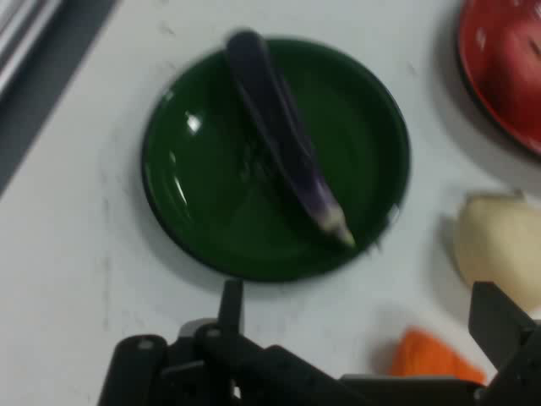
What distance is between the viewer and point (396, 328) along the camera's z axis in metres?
0.40

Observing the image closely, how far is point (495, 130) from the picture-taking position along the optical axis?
0.46 m

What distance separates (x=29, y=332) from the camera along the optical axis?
401 millimetres

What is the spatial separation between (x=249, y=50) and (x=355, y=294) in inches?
8.56

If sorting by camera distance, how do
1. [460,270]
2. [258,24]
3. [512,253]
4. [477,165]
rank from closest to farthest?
[512,253] → [460,270] → [477,165] → [258,24]

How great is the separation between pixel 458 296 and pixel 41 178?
362mm

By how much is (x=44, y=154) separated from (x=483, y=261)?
37.3cm

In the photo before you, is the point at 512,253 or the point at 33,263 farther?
the point at 33,263

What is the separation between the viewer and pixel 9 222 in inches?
17.13

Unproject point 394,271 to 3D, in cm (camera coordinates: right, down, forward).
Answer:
(9.9, 5.6, 41.2)

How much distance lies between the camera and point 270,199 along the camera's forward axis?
1.420ft

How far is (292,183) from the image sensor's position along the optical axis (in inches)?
15.75

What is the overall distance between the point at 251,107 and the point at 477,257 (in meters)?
0.21

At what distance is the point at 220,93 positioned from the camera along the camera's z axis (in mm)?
464

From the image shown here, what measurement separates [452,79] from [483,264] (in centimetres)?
19.5

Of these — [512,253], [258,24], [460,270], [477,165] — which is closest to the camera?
[512,253]

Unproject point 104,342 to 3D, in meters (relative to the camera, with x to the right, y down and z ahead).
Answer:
(-0.128, 0.108, 0.397)

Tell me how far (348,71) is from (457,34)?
101 millimetres

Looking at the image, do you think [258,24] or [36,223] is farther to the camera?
[258,24]

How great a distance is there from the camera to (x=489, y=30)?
0.47 m

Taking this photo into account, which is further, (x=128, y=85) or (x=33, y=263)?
(x=128, y=85)

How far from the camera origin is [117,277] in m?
0.41

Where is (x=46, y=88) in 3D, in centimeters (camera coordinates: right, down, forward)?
(-21.6, -11.0, 49.9)
